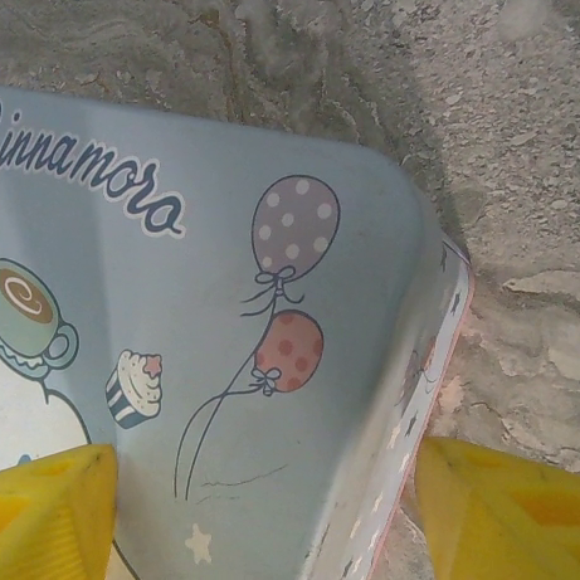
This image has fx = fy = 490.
Should you shift left or right to be lined up with the tin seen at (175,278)? Tell me briefly.
=> Pretty sure it's left.
wrist cam: the tin above or below the jaws' center line, how far
Tell me briefly.
=> 33mm up relative to the gripper axis.
Along the viewing direction, how far away is the tin? Tell me briefly.
=> 91mm.
